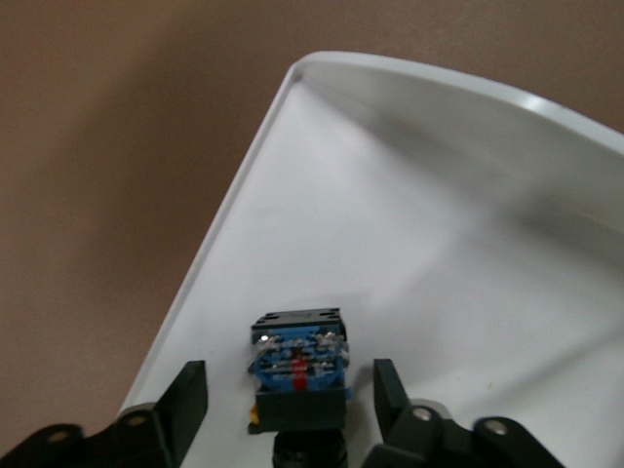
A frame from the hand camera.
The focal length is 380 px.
In terms of distance to the camera, which is greater: the button at pixel column 297, row 376 or the spot at pixel column 181, row 76? Answer: the spot at pixel column 181, row 76
In terms of distance to the camera, which is greater: the spot at pixel column 188, row 127 or the spot at pixel column 592, row 136? Answer: the spot at pixel column 188, row 127
Need depth of the spot at pixel column 398, row 292 from the camera. Roughly is fine. Answer: around 7 inches
In this photo, does the spot at pixel column 371, row 252 lie less than 12 inches from the point the shot was taken from? Answer: yes
Range to the spot at pixel column 294, row 117? Roughly is fine. Answer: around 7 inches
Say whether the spot at pixel column 596, row 251 is located less than 16 inches from the camera that shot this. Answer: yes
Could you work out the distance between the button at pixel column 297, row 376 and the spot at pixel column 294, row 117? Roughly is fine. Answer: around 4 inches
